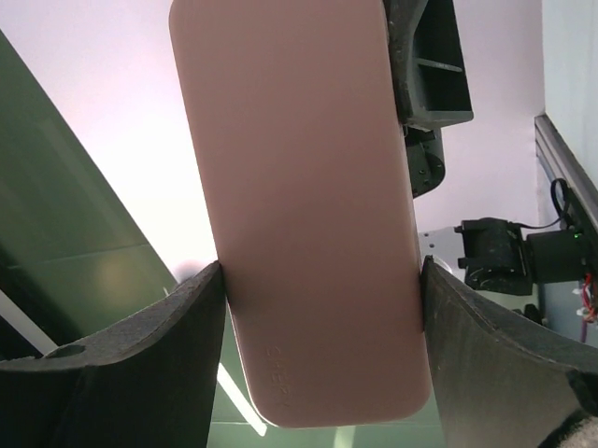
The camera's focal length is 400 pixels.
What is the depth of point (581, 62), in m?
0.421
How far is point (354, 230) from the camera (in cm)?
12.4
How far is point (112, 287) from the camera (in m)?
1.361
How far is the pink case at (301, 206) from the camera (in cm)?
12.5
